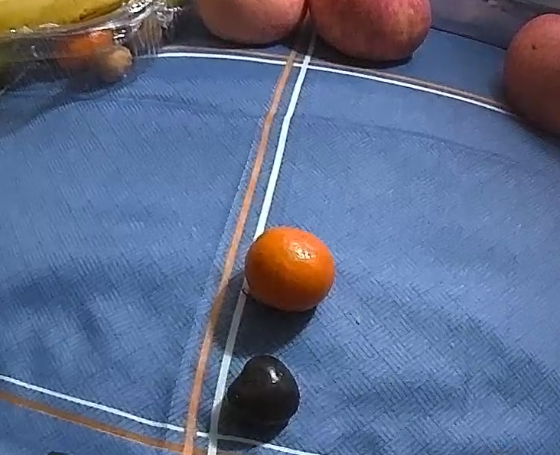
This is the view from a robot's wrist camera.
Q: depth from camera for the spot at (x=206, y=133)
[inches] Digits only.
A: 10.1
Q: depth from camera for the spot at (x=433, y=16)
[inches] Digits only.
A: 12.8
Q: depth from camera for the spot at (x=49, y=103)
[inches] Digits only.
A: 10.8
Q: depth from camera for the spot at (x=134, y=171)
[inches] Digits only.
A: 9.5
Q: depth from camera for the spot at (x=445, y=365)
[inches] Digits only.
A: 7.3
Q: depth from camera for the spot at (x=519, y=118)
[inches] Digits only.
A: 10.9
